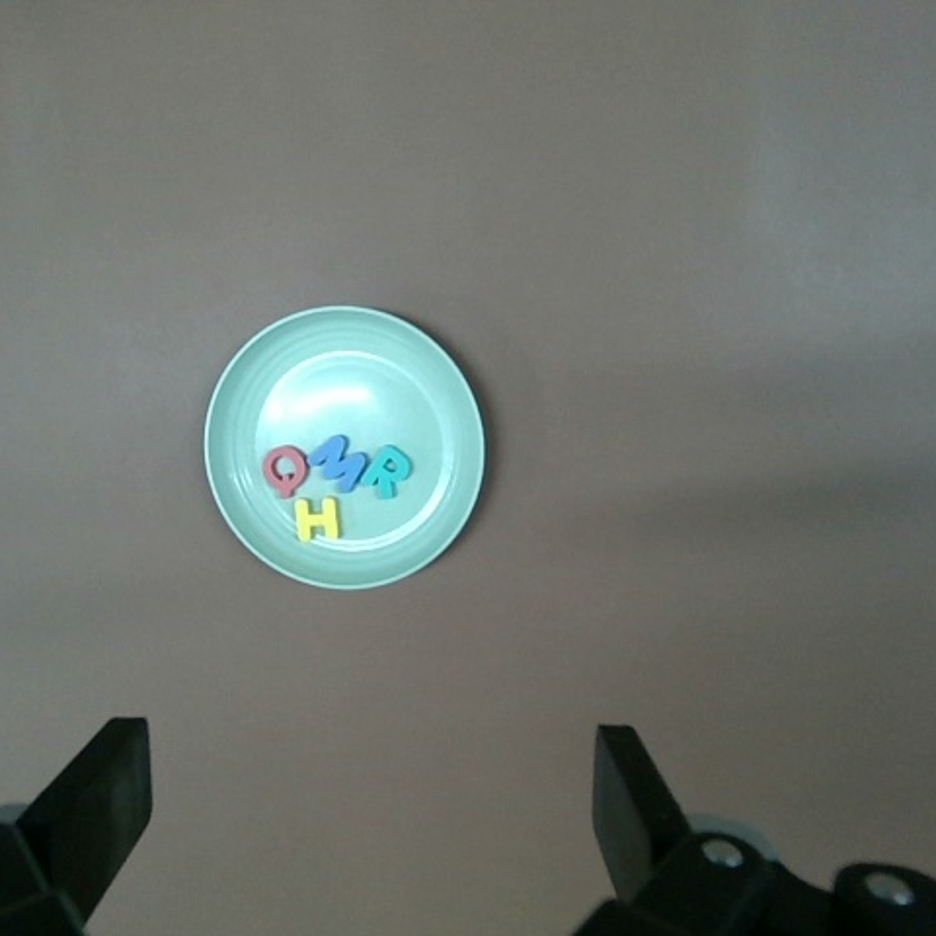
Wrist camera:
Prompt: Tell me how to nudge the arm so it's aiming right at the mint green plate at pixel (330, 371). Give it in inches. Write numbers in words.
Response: left two inches; up four inches

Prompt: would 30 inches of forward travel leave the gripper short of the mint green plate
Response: no

